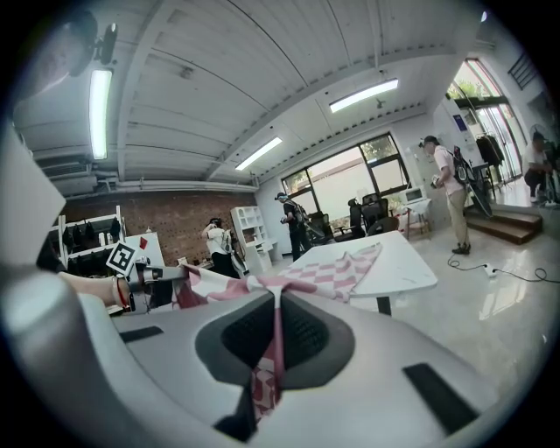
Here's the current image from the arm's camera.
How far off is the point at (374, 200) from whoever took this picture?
about 200.2 centimeters
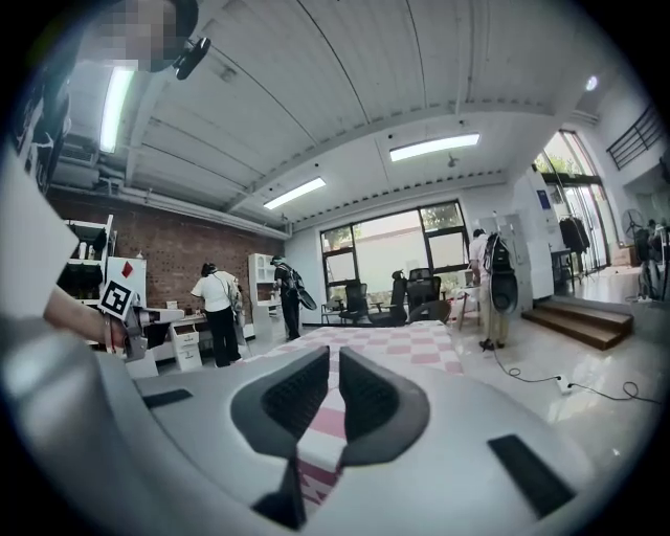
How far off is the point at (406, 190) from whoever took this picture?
about 321.1 centimeters
